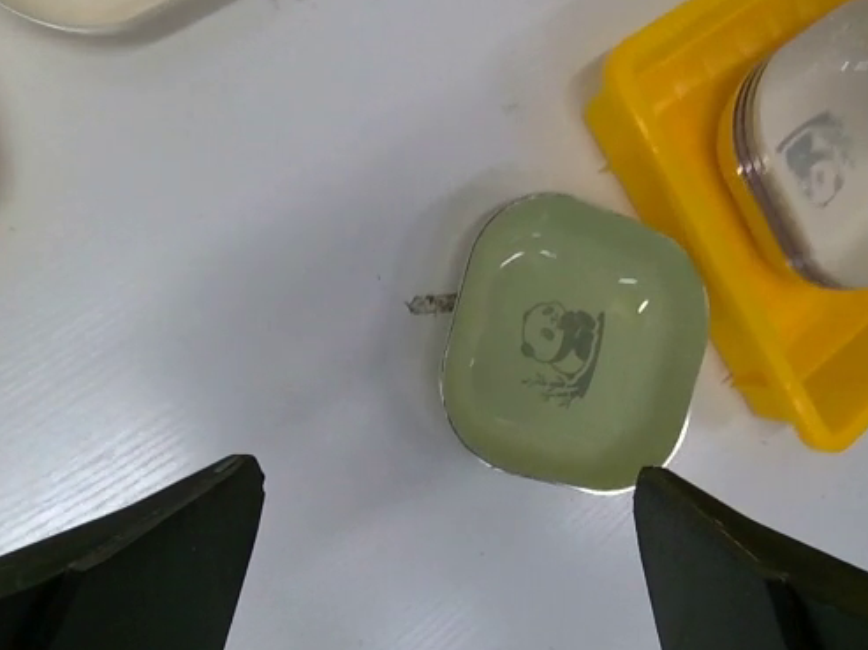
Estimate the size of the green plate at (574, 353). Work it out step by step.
True size ≈ 14.3 cm
Edges: (541, 480), (610, 214)
Size in pixels = √((610 − 541)² + (480 − 214)²) = 275 px
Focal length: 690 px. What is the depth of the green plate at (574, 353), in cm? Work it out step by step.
Depth = focal length × true size / size in pixels = 690 × 14.3 / 275 = 35.9 cm
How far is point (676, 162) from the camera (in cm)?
33.9
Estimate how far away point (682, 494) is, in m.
0.120
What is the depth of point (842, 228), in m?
0.401
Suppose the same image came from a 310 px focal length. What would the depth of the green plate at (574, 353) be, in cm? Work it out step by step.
Depth = focal length × true size / size in pixels = 310 × 14.3 / 275 = 16.1 cm
